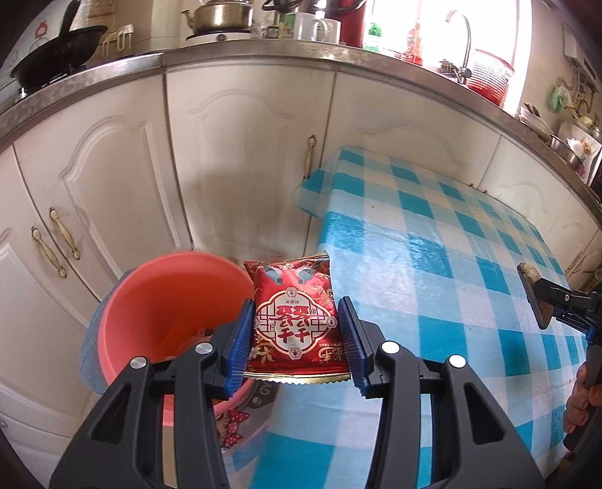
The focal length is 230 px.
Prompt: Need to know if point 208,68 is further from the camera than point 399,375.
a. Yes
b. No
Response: a.

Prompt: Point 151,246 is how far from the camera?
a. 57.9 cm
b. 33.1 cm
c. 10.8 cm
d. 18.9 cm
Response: a.

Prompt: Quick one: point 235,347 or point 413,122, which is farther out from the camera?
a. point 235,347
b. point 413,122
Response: b.

